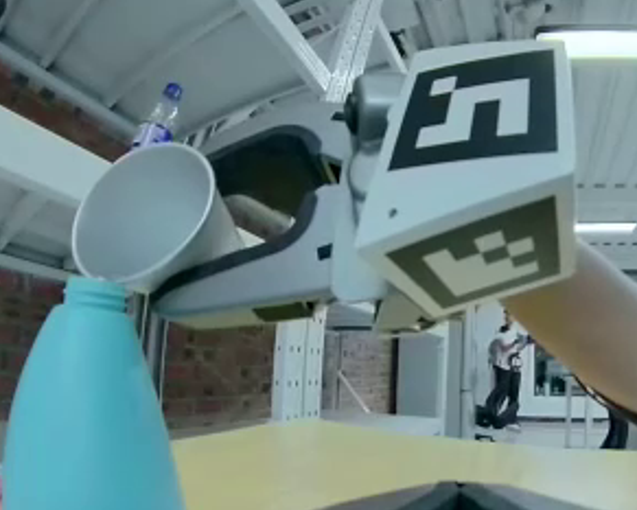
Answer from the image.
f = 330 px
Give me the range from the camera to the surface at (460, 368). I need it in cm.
201.7 centimeters

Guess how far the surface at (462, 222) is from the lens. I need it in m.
0.088 meters

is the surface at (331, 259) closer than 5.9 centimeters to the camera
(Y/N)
N

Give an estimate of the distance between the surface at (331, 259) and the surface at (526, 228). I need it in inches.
3.1 inches

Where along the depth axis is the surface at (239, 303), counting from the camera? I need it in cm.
15.2 centimeters

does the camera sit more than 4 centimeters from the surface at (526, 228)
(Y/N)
Y

